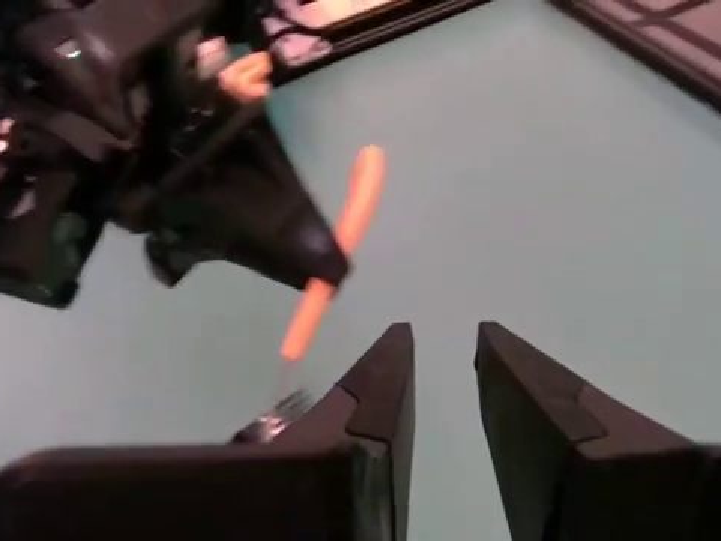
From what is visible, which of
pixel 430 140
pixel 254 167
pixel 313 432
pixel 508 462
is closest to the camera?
pixel 313 432

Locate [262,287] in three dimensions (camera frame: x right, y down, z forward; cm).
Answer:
(-8.1, 1.4, 41.3)

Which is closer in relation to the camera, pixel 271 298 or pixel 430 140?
pixel 271 298

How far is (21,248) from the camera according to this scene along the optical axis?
0.171m

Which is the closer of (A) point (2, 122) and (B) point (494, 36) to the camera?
(A) point (2, 122)

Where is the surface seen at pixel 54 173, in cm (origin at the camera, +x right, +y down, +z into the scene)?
(-10.3, -3.3, 17.0)

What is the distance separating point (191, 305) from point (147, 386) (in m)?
0.073

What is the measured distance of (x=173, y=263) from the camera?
0.241 meters

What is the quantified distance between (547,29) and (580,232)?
0.309 metres

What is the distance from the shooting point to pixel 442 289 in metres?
0.374

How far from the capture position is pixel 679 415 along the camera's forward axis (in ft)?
0.929

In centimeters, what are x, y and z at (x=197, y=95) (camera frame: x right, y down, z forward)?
(-6.0, -6.5, 18.5)

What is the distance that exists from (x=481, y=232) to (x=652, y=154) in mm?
171

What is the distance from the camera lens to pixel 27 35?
0.570ft

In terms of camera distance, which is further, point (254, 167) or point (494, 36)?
point (494, 36)

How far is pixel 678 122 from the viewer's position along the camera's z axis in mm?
426

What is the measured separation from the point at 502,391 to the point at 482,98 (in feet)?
1.558

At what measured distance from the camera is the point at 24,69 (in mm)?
177

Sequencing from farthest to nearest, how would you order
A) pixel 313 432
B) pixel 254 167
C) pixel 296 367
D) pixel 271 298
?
1. pixel 271 298
2. pixel 296 367
3. pixel 254 167
4. pixel 313 432

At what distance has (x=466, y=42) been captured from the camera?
1.860 ft

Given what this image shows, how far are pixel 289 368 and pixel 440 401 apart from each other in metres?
0.114

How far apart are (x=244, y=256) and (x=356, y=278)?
0.622 feet

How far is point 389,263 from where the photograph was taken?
39.9cm
